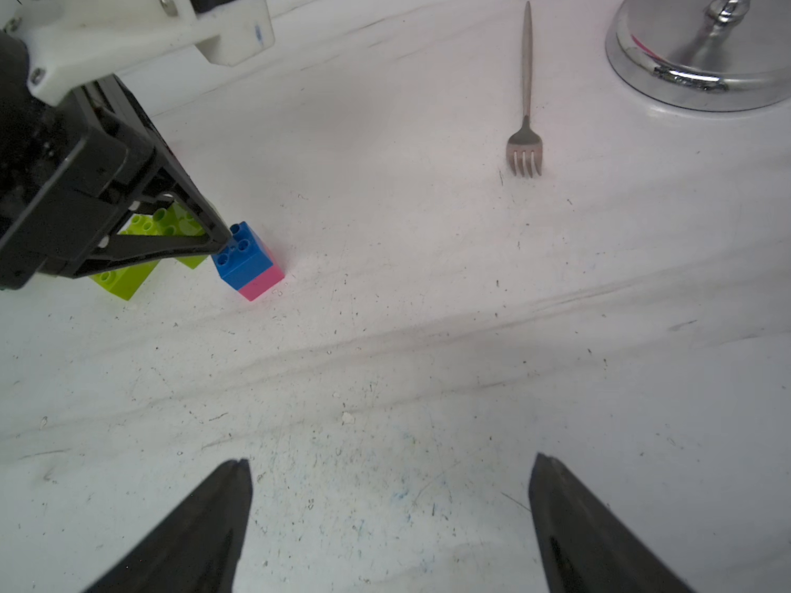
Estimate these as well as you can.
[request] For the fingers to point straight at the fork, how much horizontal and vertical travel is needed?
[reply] Right by 10.9 cm; up by 5.1 cm.
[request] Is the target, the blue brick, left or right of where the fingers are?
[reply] Left.
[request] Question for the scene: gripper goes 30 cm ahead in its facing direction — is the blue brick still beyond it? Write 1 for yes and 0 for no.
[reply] 0
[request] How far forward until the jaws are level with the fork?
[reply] 23.9 cm.
